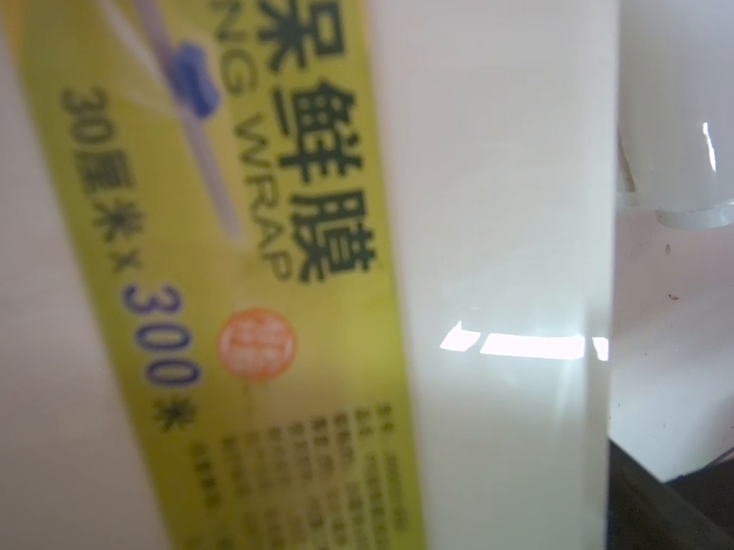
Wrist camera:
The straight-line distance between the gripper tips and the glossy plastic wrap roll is 19.8 centimeters.
